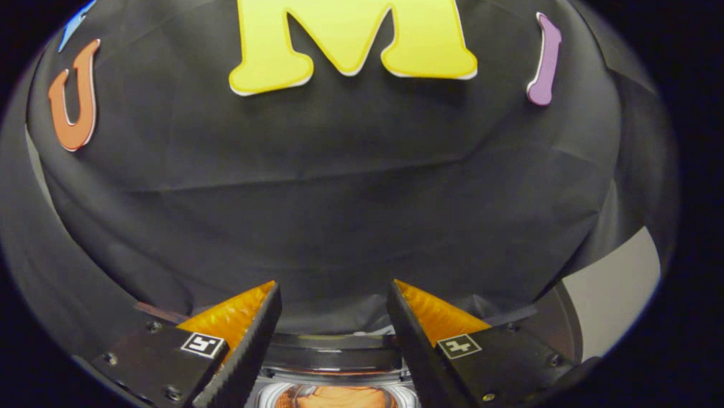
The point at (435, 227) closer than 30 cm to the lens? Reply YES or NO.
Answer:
NO
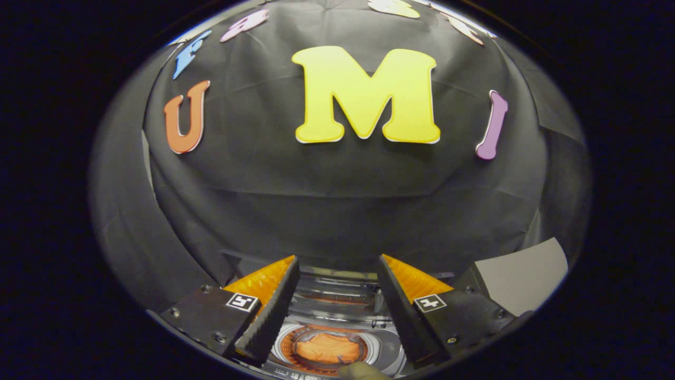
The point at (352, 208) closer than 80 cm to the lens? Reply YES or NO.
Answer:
YES
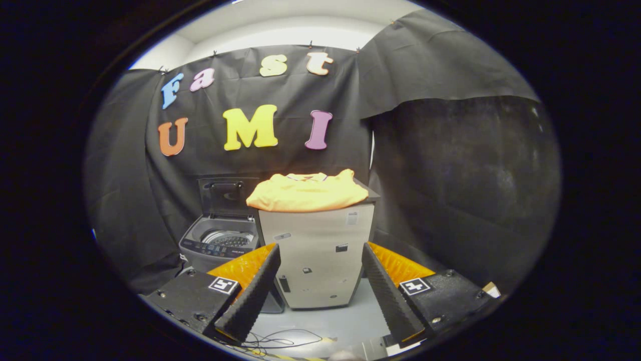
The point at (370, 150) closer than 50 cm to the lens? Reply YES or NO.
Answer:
NO
